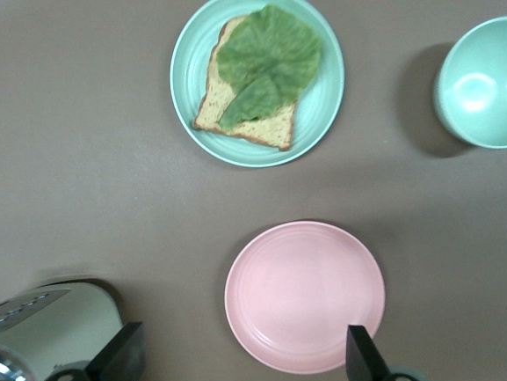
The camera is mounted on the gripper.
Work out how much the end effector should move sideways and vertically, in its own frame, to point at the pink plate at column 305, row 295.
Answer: Right: 0.058 m / down: 0.066 m.
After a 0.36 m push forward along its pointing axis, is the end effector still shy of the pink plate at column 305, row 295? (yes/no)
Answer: No.
